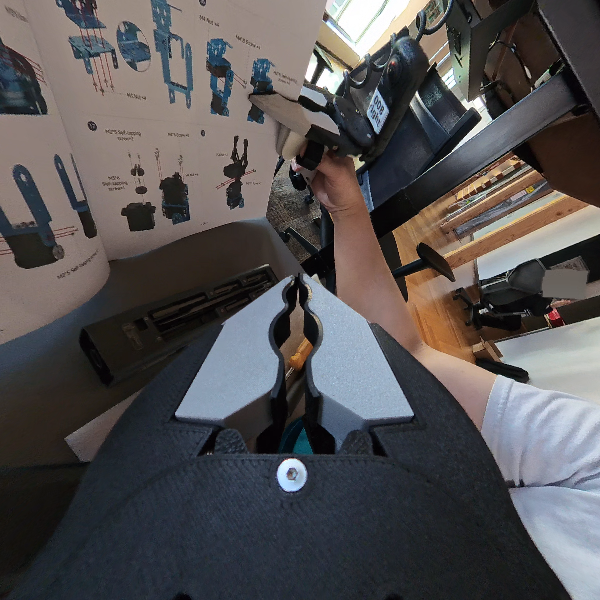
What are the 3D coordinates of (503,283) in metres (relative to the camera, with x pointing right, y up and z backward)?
(2.624, 0.211, -3.239)

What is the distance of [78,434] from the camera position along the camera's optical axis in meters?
0.154

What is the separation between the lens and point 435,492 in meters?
0.047

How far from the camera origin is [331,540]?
42 millimetres

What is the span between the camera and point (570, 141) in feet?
2.390

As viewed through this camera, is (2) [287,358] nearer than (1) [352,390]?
No

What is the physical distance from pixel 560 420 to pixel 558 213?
3.521 metres

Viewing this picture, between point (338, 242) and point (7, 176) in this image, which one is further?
point (338, 242)

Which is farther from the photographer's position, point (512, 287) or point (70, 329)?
point (512, 287)

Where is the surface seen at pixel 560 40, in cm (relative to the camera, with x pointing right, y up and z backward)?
(40.0, 39.9, -38.7)

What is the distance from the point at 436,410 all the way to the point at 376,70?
1378 mm

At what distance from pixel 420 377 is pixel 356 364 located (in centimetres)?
1.9

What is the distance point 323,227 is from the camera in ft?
4.076

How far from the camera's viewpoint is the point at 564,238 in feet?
15.570

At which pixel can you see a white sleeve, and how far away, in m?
(535, 438), 0.267 m

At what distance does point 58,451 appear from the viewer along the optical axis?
14.7cm

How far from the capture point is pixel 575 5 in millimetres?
368

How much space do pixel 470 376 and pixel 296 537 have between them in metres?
0.360
